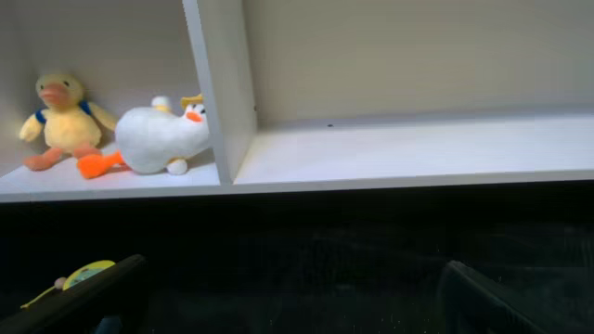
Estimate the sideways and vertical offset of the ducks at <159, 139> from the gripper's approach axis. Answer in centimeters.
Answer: 15.1 cm to the left, then 5.2 cm down
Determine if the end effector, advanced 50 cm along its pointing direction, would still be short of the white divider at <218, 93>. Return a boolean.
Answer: false
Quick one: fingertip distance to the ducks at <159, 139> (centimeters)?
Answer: approx. 27.8 cm
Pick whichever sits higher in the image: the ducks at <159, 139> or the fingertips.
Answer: the ducks at <159, 139>
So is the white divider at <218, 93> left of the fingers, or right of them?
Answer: left
